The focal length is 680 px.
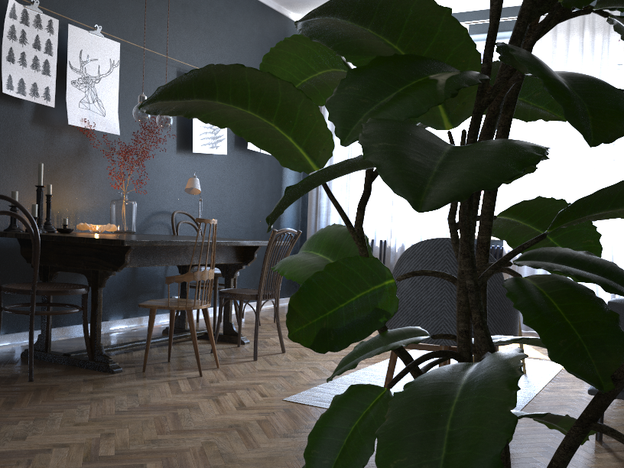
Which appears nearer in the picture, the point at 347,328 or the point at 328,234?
the point at 347,328

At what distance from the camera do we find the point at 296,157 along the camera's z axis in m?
0.82

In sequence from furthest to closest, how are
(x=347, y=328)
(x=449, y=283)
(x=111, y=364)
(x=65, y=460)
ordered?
1. (x=111, y=364)
2. (x=449, y=283)
3. (x=65, y=460)
4. (x=347, y=328)

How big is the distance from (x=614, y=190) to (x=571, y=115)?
0.19 metres

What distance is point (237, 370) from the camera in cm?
382

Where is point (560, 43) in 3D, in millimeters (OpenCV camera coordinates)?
(2158, -1652, 5918)

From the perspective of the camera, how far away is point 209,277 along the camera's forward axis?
3.74 meters

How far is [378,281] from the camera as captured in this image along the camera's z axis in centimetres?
75

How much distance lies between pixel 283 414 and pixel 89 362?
1311mm

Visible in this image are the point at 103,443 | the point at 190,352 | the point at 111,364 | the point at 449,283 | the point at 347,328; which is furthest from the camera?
the point at 190,352

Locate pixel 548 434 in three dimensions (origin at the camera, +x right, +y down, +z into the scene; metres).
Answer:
(1.00, 0.85, 2.82)

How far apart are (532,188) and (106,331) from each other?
3.75 m

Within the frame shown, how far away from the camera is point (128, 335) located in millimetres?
4839

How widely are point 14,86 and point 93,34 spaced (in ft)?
2.49

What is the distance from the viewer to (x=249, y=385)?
3.46 meters

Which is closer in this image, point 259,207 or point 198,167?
point 198,167

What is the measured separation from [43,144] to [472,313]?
425 centimetres

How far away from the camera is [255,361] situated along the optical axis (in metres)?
4.10

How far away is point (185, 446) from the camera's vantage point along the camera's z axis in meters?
2.48

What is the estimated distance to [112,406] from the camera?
2968 mm

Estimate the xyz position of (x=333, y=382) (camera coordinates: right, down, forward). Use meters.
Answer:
(0.12, 0.80, 3.61)

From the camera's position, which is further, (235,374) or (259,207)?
(259,207)

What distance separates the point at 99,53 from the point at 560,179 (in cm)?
385
